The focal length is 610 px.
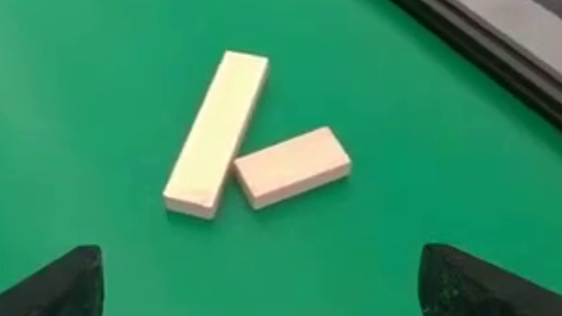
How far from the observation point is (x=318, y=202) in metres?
0.351

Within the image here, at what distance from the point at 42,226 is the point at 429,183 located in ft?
0.733

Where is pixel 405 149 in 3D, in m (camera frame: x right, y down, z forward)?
(0.072, -0.005, 0.375)

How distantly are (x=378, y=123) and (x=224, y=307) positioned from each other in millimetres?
153

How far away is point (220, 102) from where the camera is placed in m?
0.375

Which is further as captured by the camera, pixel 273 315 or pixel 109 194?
pixel 109 194

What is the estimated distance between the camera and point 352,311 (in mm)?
312

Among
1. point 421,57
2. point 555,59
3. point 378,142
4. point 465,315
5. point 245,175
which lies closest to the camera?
point 465,315

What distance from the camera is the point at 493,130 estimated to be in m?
0.386

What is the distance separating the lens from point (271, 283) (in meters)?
0.319

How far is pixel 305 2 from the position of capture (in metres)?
0.456

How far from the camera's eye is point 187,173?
0.342 m

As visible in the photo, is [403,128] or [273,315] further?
[403,128]

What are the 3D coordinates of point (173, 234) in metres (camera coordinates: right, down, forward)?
(-0.061, 0.043, 0.335)

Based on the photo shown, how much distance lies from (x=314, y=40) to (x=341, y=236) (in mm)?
156

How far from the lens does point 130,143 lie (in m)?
0.373

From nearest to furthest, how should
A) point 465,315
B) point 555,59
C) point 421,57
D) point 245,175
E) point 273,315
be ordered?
point 465,315 → point 273,315 → point 245,175 → point 421,57 → point 555,59

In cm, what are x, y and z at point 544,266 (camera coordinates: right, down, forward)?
(13.4, 5.6, 33.1)

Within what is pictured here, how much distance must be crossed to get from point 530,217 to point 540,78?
0.309ft

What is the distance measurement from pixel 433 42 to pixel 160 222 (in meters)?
0.226

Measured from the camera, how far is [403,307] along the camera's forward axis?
0.314 metres

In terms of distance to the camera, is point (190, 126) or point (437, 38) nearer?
point (190, 126)

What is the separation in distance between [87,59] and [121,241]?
153mm
